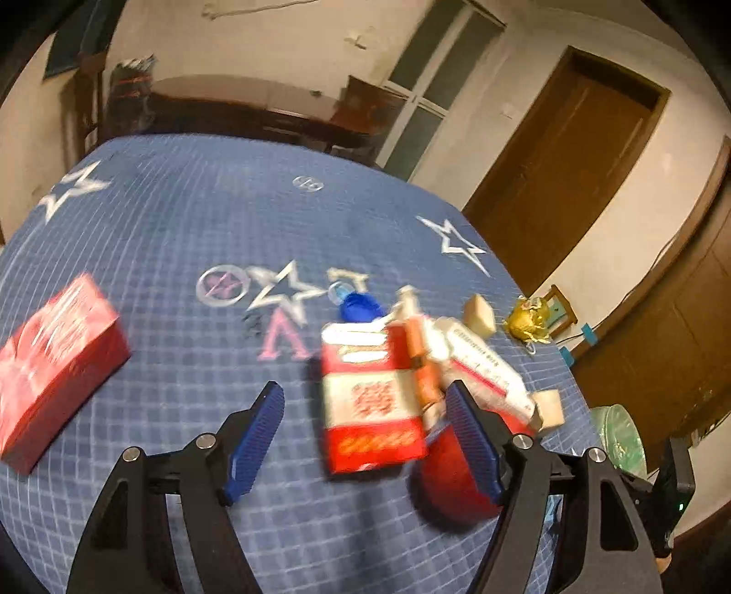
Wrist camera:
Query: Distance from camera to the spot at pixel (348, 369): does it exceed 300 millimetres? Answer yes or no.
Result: no
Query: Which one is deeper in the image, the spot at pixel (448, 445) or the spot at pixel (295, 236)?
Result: the spot at pixel (295, 236)
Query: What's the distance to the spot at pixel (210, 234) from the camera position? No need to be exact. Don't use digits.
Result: two hundred seventy-one millimetres
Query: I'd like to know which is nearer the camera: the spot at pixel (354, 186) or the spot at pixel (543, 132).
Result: the spot at pixel (354, 186)
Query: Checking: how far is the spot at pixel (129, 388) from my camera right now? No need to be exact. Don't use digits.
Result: one hundred thirty-nine millimetres
